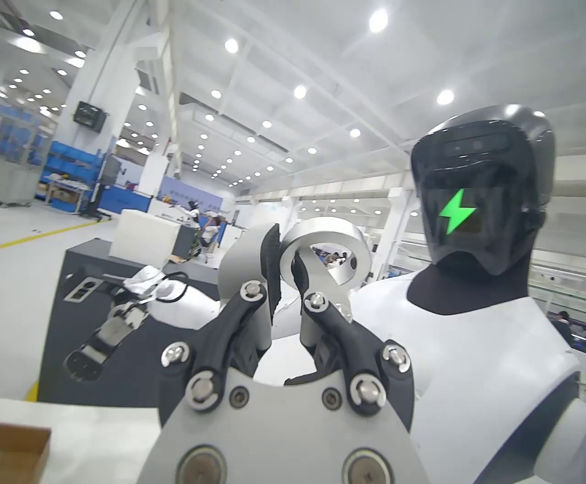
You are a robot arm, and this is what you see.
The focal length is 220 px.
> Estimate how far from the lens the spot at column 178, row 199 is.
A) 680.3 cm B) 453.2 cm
A
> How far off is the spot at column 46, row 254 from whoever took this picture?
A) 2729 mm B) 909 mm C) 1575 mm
A
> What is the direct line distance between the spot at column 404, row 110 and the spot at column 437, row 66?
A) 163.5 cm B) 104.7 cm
B
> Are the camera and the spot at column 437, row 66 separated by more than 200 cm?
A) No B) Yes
B
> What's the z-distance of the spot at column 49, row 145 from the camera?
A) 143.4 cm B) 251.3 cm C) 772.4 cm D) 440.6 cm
D
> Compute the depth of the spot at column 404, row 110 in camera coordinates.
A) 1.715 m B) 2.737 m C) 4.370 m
C
